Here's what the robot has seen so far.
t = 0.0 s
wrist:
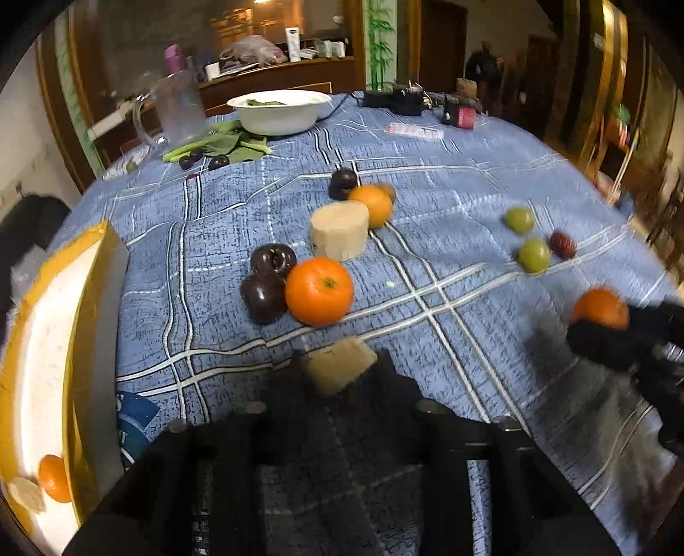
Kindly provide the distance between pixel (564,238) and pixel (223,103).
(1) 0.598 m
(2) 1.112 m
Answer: 2
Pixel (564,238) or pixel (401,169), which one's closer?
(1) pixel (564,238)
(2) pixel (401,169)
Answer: 1
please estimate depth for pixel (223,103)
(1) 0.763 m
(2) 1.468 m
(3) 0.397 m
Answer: 1
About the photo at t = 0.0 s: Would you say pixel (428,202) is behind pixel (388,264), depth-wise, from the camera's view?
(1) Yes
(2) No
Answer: 1
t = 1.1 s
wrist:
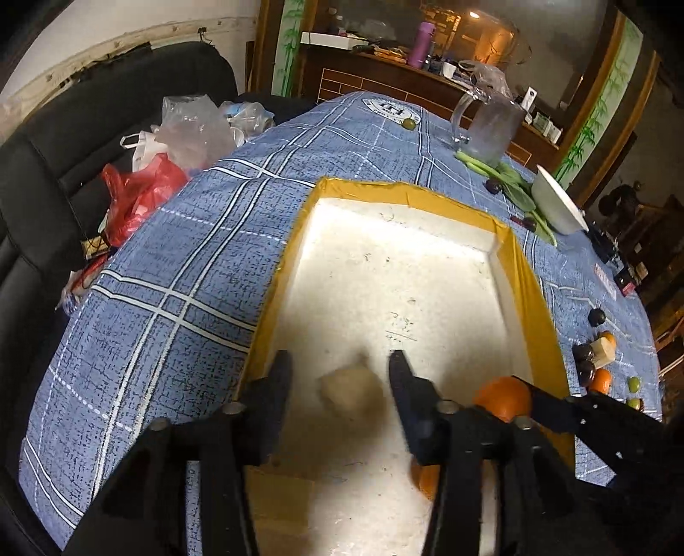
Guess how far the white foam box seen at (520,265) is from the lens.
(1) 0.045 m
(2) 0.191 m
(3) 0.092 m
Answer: 2
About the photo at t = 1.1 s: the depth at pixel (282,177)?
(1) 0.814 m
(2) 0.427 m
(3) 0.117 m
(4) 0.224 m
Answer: 4
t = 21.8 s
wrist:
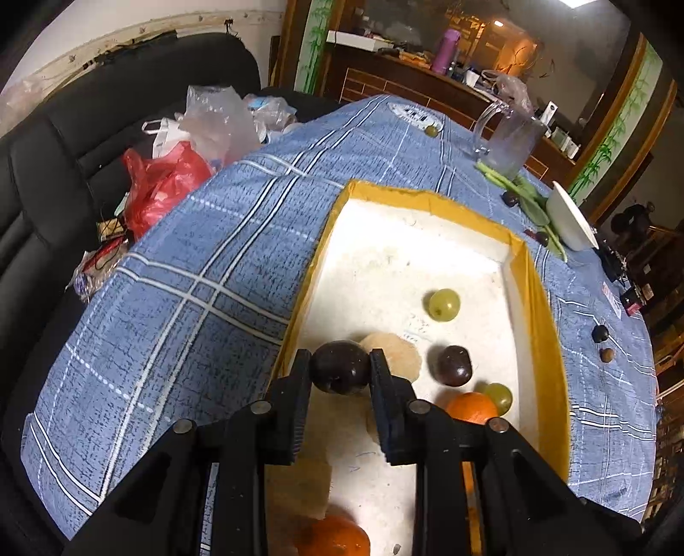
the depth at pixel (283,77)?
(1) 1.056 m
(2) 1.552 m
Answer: 1
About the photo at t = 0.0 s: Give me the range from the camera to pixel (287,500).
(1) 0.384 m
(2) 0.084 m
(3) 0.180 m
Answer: 2
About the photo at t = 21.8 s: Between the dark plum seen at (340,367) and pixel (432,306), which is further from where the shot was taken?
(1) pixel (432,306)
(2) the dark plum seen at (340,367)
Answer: 1
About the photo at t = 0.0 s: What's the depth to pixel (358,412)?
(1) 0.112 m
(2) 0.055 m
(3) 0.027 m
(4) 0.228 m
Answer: 1
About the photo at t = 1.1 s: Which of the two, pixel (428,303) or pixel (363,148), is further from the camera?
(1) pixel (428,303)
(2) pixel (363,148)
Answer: 2
